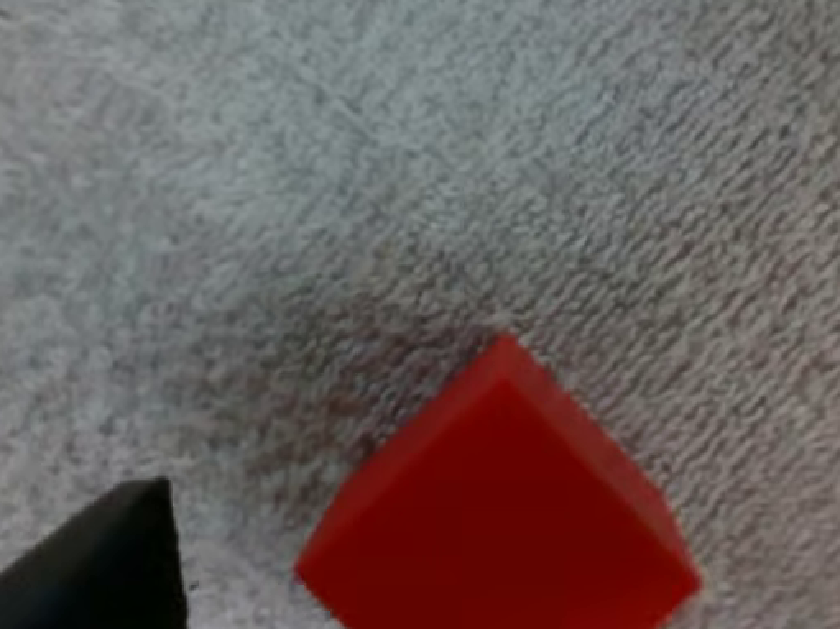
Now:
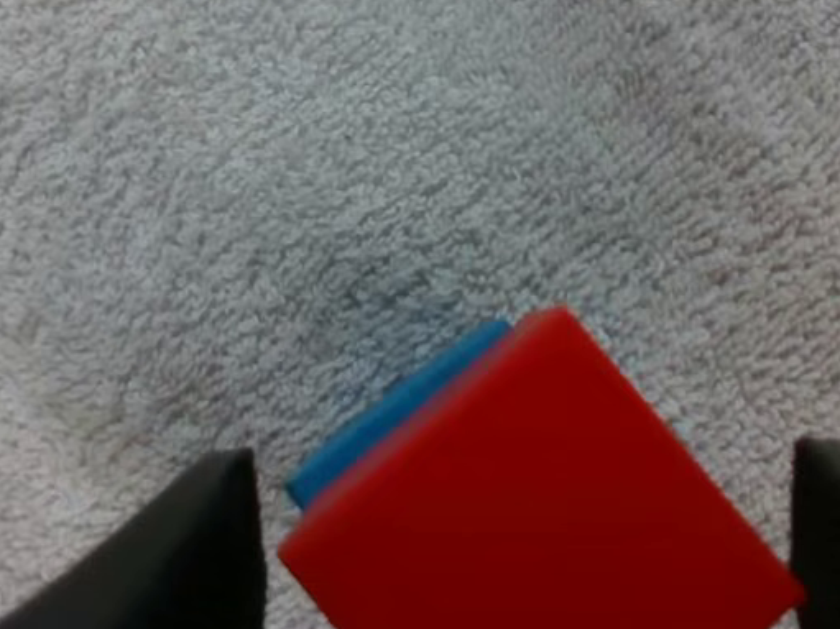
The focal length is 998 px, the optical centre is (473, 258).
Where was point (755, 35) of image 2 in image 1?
out of view
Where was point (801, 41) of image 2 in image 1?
out of view
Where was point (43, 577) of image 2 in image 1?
out of view
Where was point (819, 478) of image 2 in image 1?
on the gripper
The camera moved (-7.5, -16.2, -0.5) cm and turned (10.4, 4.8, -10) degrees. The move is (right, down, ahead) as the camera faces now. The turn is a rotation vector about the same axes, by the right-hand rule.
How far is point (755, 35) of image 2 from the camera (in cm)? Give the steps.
Match in image 1: out of view, so can't triangulate
Depth by eye ≈ 18.7 cm
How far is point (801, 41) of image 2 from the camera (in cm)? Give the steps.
Match in image 1: out of view, so can't triangulate
Depth by eye ≈ 18.7 cm
